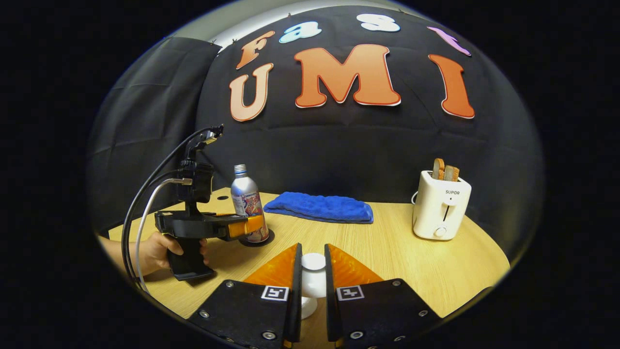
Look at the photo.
which farther the teacup lid at x=314, y=261 vs the blue towel at x=322, y=207 - The blue towel
which farther the bottle at x=248, y=203 vs the surface at x=347, y=195 - The surface at x=347, y=195
which farther the surface at x=251, y=123 vs the white toaster at x=440, y=212 - The surface at x=251, y=123
which farther the surface at x=346, y=107 vs the surface at x=372, y=261 - The surface at x=346, y=107
which farther the surface at x=259, y=138 vs the surface at x=233, y=191 - The surface at x=259, y=138
